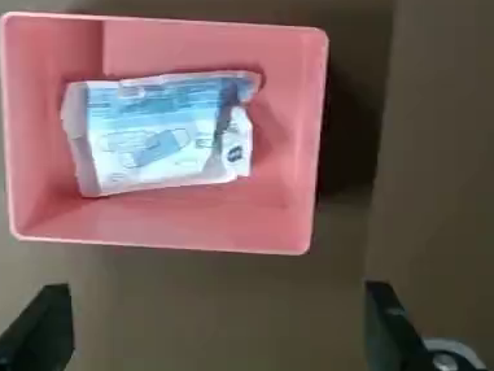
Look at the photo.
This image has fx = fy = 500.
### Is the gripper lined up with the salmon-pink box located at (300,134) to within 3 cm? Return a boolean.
False

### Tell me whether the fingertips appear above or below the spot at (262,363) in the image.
In the image, the fingertips are above the spot at (262,363).

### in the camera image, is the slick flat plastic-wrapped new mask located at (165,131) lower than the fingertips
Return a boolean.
False.

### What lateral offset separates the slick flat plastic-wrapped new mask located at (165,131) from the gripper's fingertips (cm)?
7.7 cm left, approximately.

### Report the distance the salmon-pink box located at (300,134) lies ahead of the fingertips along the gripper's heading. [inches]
Roughly 14.7 in ahead of the tips.

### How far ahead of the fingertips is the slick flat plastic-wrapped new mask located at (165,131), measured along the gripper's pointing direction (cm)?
Around 35.2 cm to go.

